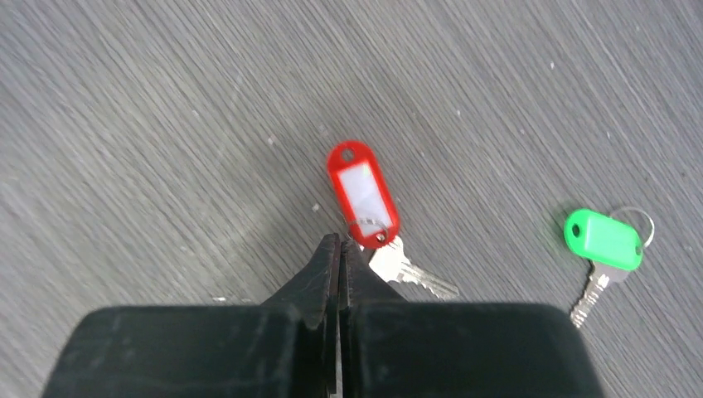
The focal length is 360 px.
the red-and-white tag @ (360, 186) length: 0.047 metres
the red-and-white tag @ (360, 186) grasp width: 0.021 metres
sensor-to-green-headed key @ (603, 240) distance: 0.164 metres
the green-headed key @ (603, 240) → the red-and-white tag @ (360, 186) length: 0.117 metres
